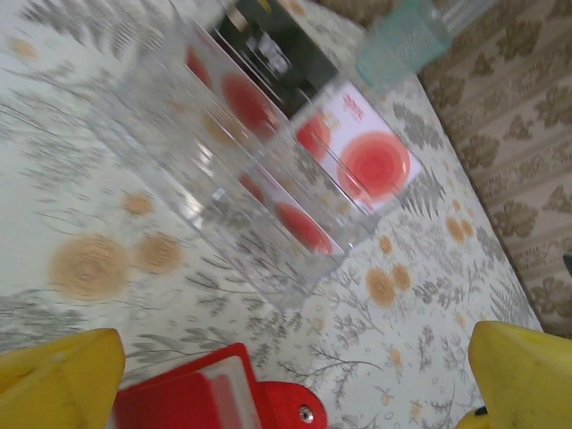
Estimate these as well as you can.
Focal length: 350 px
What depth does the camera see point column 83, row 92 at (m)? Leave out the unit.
0.250
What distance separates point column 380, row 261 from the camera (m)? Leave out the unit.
0.370
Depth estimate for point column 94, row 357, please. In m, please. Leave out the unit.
0.083
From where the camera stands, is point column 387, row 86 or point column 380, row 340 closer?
point column 380, row 340
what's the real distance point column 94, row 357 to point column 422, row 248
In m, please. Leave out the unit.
0.407
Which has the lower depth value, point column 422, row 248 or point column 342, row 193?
point column 342, row 193
